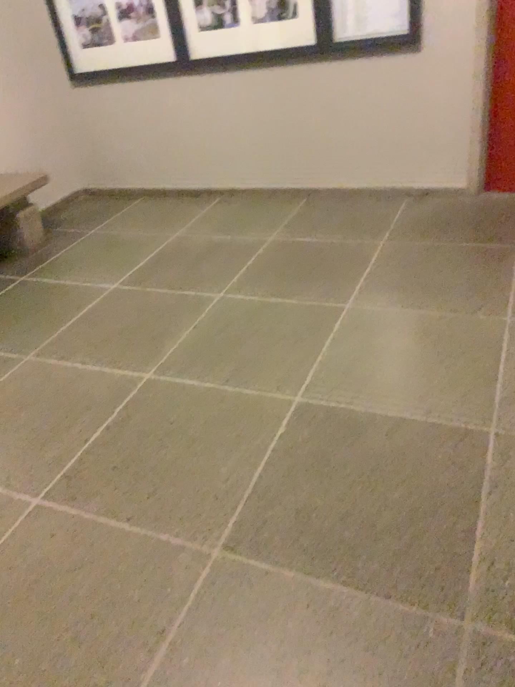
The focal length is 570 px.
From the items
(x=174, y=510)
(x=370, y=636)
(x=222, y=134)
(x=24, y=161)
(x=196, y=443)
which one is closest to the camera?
(x=370, y=636)

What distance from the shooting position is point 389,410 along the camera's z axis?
202cm

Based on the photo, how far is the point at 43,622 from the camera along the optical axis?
1.52m

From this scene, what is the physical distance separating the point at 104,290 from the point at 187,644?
2146mm

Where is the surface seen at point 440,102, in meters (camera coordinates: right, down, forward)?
(1.05, -1.34, 3.26)

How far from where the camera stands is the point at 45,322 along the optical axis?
2.96 metres

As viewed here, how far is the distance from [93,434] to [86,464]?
0.50ft

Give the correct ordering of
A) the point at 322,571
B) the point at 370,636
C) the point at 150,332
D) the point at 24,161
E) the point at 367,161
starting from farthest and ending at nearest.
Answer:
the point at 24,161, the point at 367,161, the point at 150,332, the point at 322,571, the point at 370,636

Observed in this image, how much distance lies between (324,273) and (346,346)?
67cm

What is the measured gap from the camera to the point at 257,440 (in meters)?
1.99

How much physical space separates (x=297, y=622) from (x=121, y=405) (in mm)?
1157

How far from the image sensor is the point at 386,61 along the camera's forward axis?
3.26 meters

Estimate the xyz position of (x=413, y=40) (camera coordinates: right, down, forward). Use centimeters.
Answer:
(87, -163, 314)

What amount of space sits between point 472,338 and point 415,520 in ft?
3.10

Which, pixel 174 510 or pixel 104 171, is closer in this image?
pixel 174 510

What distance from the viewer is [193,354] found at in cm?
250

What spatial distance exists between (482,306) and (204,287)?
4.53 ft

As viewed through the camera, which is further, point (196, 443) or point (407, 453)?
point (196, 443)

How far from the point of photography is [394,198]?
11.8 ft

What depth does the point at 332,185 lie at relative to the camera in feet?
12.5

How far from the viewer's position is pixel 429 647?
4.34 feet

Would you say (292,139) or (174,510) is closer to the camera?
(174,510)

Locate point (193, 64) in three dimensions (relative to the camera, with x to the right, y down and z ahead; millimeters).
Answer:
(-415, -1787, 3740)
